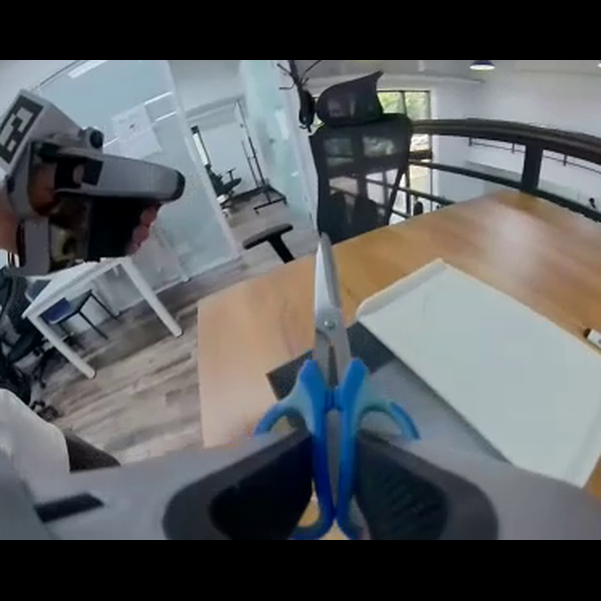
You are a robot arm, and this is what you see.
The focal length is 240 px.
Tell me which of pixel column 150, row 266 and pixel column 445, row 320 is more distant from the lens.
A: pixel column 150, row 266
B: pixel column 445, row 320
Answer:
A
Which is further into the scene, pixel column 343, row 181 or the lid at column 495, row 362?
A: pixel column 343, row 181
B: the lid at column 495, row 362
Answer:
A
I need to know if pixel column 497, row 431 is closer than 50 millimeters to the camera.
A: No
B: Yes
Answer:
A
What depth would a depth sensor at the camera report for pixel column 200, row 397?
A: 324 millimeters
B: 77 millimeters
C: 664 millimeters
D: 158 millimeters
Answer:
A
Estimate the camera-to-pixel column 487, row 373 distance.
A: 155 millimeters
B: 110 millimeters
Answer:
A
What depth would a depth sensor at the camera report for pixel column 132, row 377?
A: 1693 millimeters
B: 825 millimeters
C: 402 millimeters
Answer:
A
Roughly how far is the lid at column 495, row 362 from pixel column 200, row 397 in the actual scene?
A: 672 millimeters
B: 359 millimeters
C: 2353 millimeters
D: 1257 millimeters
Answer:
B
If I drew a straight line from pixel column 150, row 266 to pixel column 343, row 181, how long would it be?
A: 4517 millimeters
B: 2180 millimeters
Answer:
B
